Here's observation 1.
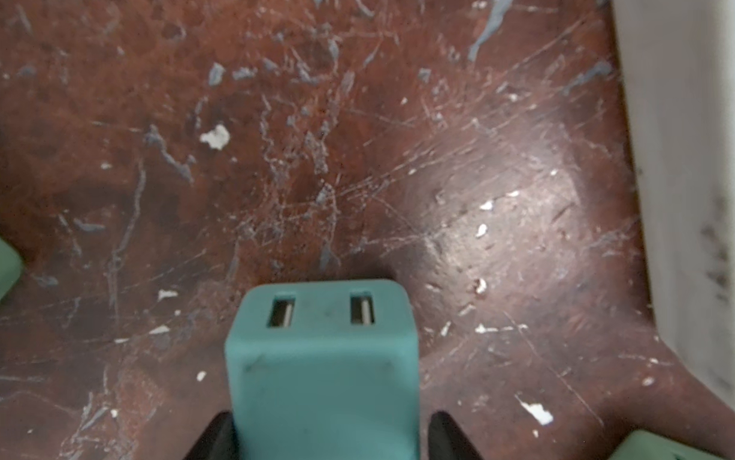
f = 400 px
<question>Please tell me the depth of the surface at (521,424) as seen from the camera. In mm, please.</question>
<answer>125</answer>
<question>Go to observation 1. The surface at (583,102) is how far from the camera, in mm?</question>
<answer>90</answer>
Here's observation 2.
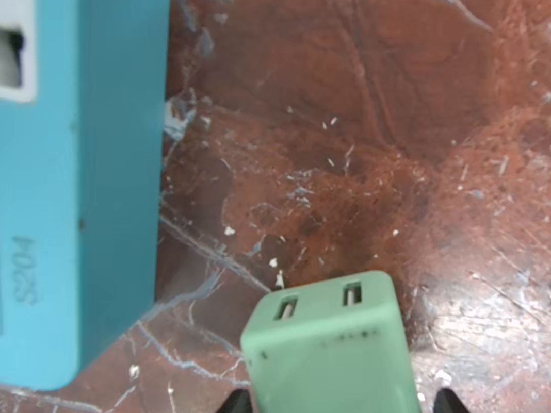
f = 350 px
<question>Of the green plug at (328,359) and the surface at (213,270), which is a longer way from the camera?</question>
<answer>surface at (213,270)</answer>
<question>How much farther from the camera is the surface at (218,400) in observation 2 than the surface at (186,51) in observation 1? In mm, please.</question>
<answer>42</answer>
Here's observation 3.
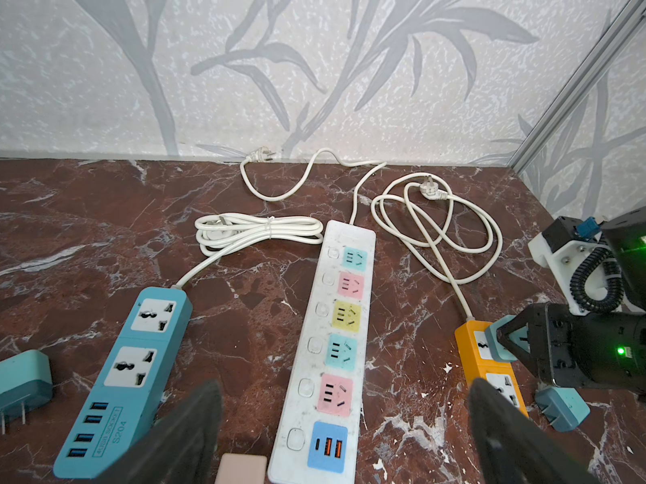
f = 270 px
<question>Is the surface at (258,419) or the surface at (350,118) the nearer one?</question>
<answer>surface at (258,419)</answer>
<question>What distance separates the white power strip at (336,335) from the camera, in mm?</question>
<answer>324</answer>
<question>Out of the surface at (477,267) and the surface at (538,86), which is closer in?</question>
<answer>surface at (477,267)</answer>
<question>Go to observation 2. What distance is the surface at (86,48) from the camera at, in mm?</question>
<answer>74</answer>
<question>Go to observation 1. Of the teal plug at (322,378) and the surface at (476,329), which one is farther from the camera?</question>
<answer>surface at (476,329)</answer>
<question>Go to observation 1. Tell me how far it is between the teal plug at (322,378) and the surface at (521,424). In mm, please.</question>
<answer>73</answer>
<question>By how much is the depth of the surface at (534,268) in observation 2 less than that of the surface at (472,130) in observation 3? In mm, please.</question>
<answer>517</answer>
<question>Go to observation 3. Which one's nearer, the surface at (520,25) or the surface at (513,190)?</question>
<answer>surface at (520,25)</answer>
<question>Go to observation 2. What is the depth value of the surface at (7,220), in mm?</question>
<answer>83</answer>
